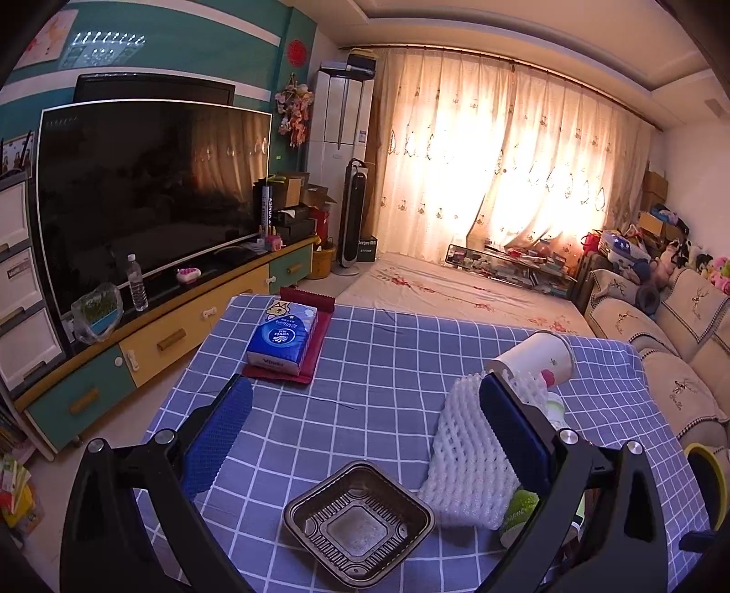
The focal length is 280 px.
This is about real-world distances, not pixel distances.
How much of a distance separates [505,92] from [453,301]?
209.7 cm

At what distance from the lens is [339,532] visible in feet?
0.434

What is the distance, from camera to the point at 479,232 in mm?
2492

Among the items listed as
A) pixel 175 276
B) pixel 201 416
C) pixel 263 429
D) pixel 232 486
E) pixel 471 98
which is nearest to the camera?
pixel 201 416

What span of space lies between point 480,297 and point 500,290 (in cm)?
32.5

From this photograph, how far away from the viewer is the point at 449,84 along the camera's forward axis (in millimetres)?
1980

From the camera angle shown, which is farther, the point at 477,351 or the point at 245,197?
the point at 245,197

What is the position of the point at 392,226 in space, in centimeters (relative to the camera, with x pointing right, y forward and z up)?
(29.6, 272.5, 73.7)

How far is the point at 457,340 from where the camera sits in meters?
0.319

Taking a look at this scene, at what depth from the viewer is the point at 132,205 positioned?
0.912m

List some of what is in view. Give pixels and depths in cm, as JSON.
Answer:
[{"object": "red mat", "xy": [320, 340], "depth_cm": 29.7}]

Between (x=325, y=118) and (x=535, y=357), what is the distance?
2415 millimetres

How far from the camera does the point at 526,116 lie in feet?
6.083

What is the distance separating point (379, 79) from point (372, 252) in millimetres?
1804

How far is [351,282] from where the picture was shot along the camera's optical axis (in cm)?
221.0

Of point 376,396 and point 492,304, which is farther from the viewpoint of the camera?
point 492,304

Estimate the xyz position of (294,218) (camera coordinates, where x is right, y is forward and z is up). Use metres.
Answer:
(-0.471, 1.865, 0.577)

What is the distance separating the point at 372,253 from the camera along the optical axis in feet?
8.382
